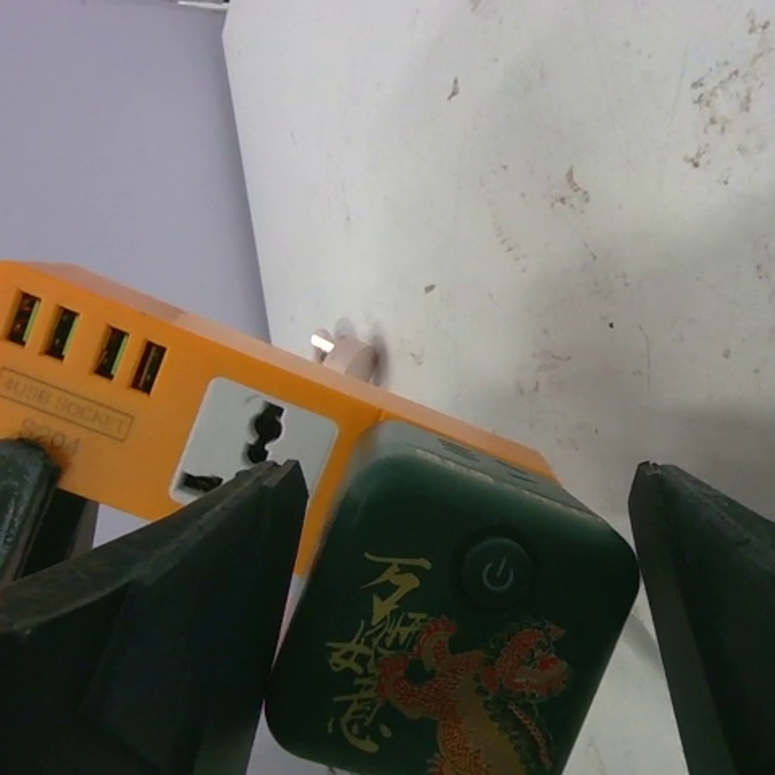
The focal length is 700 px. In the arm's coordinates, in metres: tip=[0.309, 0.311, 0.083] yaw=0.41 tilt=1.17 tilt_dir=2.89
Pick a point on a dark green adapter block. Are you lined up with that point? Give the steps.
Dark green adapter block: pixel (462, 609)
Where the gripper would land if it went straight down: (727, 419)
Error right in the picture ≈ 0.031 m, after correcting for the viewing angle (in raw pixels, the point is left of the landing spot)
Error up in the picture ≈ -0.010 m
Picture right, in the arm's axes = (cos(yaw), sin(yaw)) = (cos(0.41), sin(0.41)) = (0.917, 0.399)
Picture up, in the arm's axes = (-sin(yaw), cos(yaw)) = (-0.399, 0.917)
Move = error right × picture right + error up × picture up = 0.031 × (0.917, 0.399) + (-0.010) × (-0.399, 0.917) = (0.032, 0.003) m
Goal = tip + move = (0.309, 0.311) + (0.032, 0.003) = (0.341, 0.314) m
Distance to move = √(0.032² + 0.003²) = 0.032 m
Lined up (within 0.02 m)? 0.032 ≥ 0.02, so no
